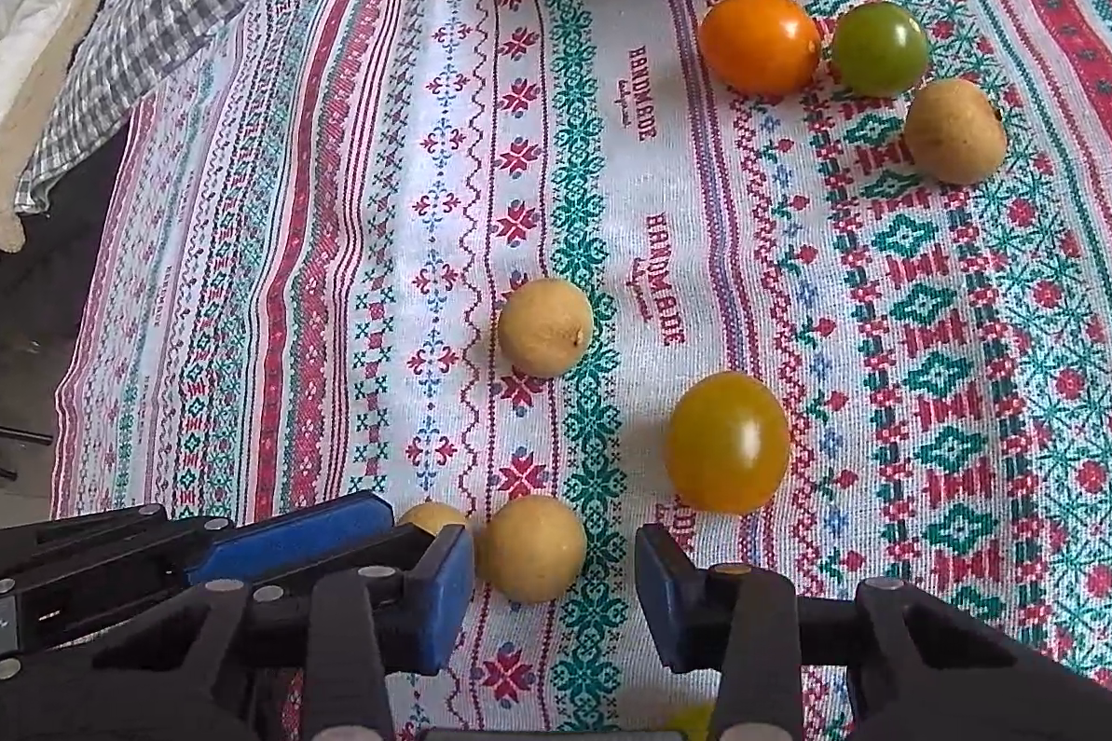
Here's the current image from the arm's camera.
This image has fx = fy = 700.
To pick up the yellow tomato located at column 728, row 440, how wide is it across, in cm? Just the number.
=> 2.8
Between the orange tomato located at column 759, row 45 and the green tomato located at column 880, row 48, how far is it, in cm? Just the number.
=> 3.4
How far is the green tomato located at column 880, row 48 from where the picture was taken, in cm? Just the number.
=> 14.8
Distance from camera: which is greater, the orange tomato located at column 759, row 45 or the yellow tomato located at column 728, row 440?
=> orange tomato
